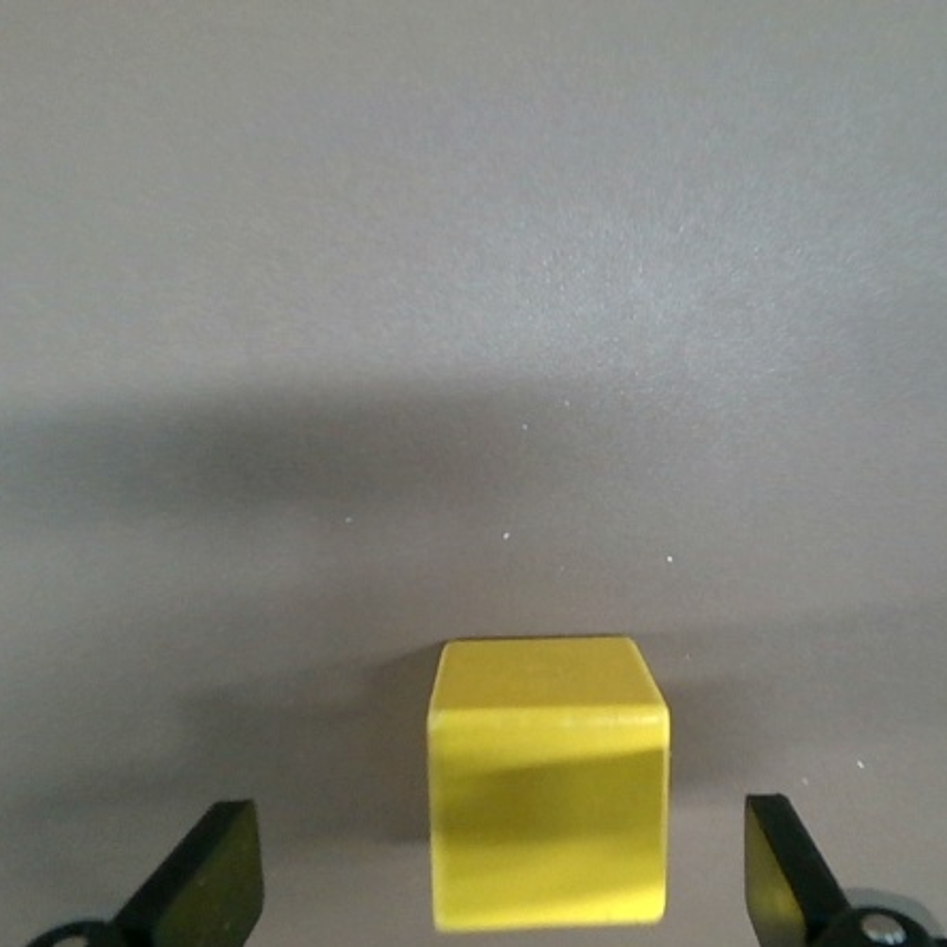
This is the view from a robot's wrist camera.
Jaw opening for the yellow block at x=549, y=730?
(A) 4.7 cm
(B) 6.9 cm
(A)
